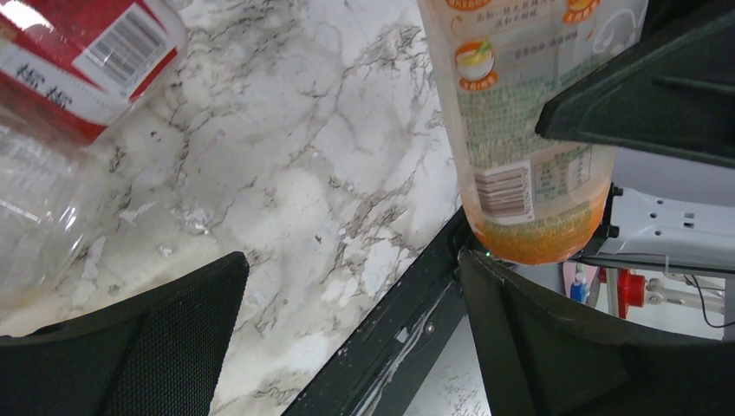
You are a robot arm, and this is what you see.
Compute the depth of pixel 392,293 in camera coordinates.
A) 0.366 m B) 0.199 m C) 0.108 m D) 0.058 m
A) 0.366 m
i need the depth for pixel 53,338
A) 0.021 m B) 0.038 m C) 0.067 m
C) 0.067 m
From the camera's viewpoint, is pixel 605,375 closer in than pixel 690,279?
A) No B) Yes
B) Yes
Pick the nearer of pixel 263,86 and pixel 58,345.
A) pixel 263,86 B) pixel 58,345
B) pixel 58,345
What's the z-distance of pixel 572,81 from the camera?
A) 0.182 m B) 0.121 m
B) 0.121 m
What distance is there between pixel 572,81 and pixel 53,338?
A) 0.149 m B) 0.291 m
A) 0.149 m
